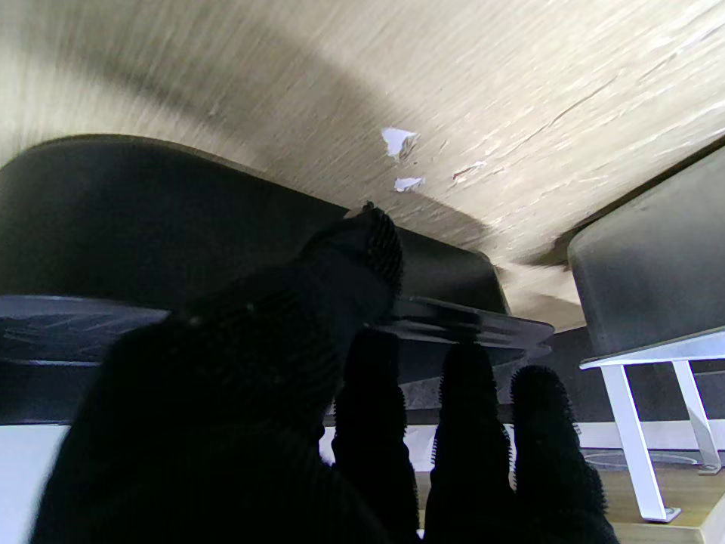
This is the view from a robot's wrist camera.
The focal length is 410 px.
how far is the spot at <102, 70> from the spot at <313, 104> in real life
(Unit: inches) about 2.1 in
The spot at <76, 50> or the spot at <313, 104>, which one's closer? the spot at <76, 50>
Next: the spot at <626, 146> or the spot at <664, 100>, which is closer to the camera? the spot at <664, 100>
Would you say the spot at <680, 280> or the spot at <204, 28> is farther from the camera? the spot at <680, 280>
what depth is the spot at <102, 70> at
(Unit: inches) about 3.8 in
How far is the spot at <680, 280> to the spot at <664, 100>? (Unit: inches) about 3.0 in
